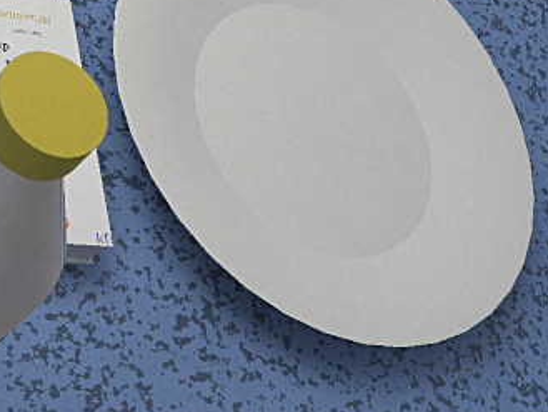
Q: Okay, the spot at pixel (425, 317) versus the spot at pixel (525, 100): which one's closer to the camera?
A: the spot at pixel (425, 317)
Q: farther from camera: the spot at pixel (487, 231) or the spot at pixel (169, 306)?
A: the spot at pixel (487, 231)
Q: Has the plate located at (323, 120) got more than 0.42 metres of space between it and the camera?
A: yes
